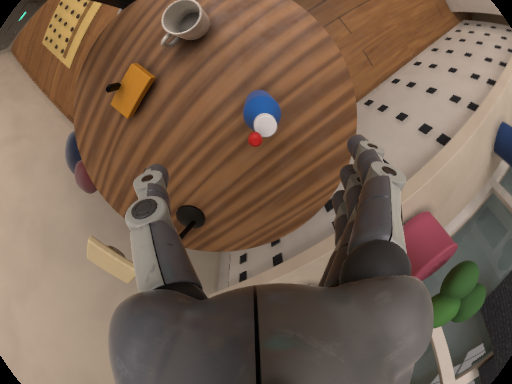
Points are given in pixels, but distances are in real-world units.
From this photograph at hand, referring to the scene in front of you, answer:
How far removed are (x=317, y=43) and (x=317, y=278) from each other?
0.808 meters

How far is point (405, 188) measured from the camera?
0.456 metres

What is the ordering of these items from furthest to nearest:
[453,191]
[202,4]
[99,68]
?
[453,191]
[99,68]
[202,4]

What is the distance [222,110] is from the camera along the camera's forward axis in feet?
1.387

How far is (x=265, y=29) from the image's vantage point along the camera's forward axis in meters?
0.302

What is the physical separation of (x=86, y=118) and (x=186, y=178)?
42.5cm

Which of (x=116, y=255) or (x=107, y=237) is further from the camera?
(x=107, y=237)

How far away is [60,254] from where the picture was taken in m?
0.578

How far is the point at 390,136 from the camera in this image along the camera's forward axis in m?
0.699

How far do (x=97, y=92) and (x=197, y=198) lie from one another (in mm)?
490

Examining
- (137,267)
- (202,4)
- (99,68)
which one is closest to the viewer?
(137,267)

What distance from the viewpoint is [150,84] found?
1.124ft

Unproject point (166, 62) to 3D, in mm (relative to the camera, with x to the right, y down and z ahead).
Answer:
(-221, -319, 334)

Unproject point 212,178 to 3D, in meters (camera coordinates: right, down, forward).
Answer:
(-0.132, -0.041, 0.542)

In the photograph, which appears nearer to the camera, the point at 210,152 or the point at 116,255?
the point at 116,255

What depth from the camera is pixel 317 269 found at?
2.056 ft

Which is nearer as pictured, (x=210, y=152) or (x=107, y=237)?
(x=210, y=152)

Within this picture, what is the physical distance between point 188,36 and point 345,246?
0.438m

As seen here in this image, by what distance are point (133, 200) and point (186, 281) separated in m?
0.678

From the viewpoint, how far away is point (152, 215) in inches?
3.60

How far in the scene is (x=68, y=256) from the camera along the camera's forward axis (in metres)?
0.619

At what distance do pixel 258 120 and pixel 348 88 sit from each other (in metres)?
0.333

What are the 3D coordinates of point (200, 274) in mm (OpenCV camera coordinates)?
(-456, 677, 1352)
